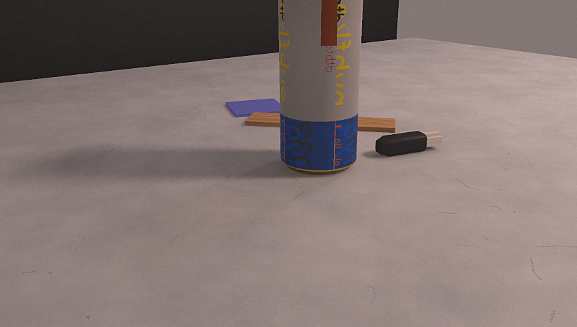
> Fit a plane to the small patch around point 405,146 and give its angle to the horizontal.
89°
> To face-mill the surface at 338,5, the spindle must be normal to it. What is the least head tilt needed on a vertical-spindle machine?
90°
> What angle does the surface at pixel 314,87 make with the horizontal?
90°
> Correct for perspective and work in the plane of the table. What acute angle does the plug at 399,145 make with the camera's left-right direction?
22°
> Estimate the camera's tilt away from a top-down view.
69°
